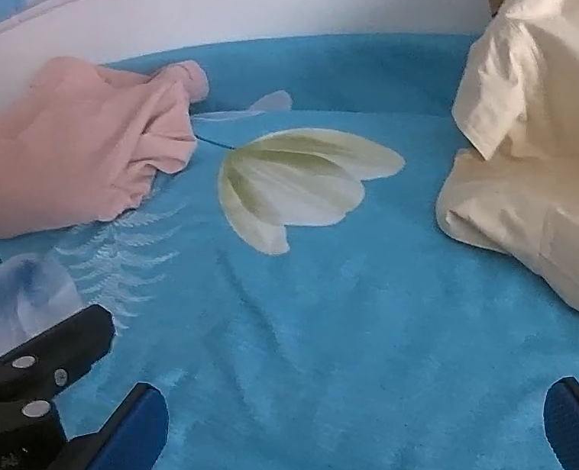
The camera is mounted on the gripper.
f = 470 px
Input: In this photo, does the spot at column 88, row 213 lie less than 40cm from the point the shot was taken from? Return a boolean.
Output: True
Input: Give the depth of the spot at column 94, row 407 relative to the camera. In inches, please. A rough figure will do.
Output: Depth: 8in.
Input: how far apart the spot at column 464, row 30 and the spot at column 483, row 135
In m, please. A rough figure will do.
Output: I'd say 0.16m.
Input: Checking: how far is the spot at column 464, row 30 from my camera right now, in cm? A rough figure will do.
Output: 34cm, roughly.
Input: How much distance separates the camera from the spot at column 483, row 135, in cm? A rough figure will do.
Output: About 24cm.
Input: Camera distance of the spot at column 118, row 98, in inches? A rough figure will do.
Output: Maybe 14in.
